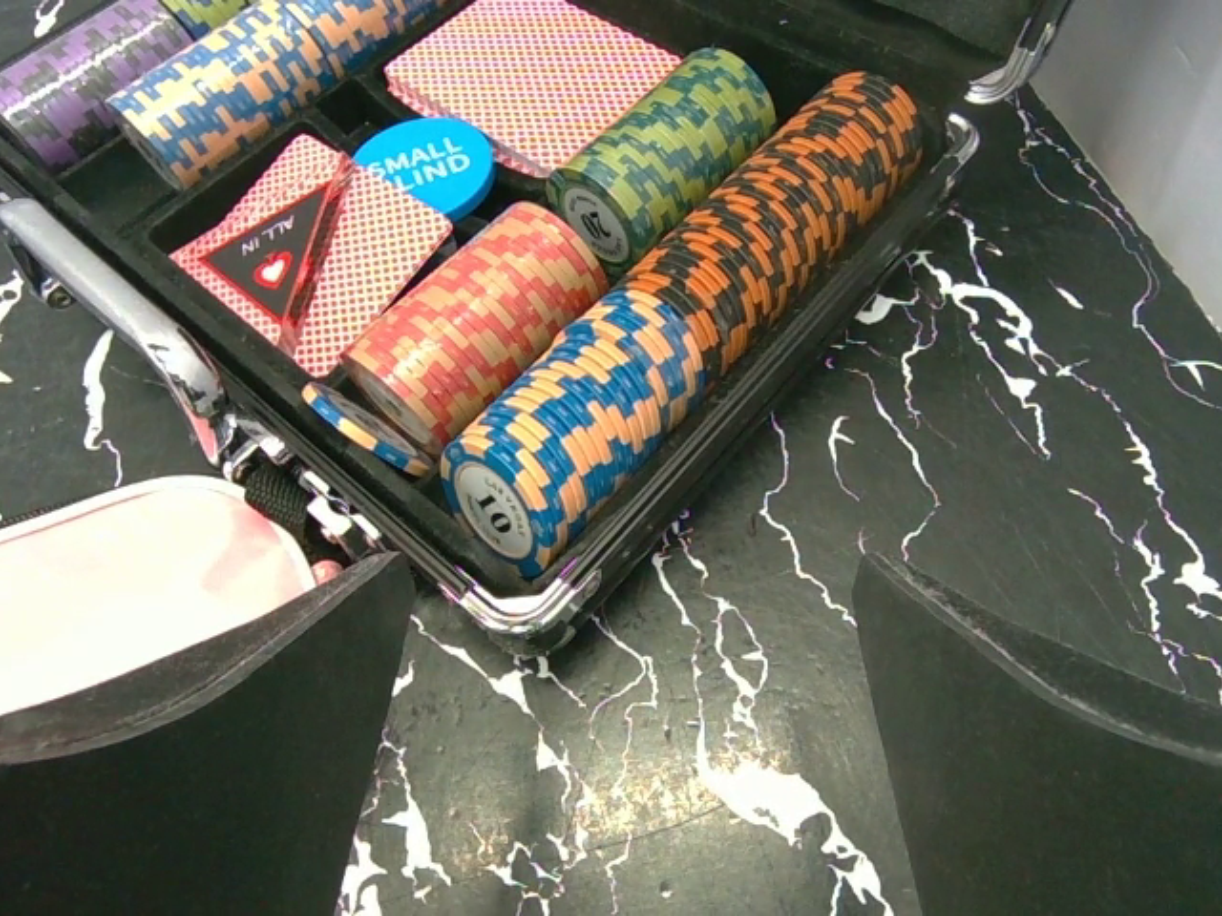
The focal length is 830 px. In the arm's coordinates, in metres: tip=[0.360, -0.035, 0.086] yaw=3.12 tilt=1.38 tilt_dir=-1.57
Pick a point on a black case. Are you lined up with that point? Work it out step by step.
Black case: pixel (83, 258)
Going straight down, the gripper lands at: (652, 684)
Gap right in the image: about -0.145 m
Gap up in the image: about 0.094 m
Image right, in the arm's axes = (cos(yaw), sin(yaw)) = (cos(3.12), sin(3.12)) = (-1.000, 0.022)
Image up, in the arm's axes = (-sin(yaw), cos(yaw)) = (-0.022, -1.000)
Move = gap right * image right + gap up * image up = -0.145 * (-1.000, 0.022) + 0.094 * (-0.022, -1.000) = (0.143, -0.097) m
New position = tip + move = (0.360, -0.035) + (0.143, -0.097) = (0.503, -0.132) m
Distance to move = sqrt(0.143^2 + (-0.097)^2) = 0.173 m
Lined up (within 0.02 m)? 0.173 >= 0.02, so no
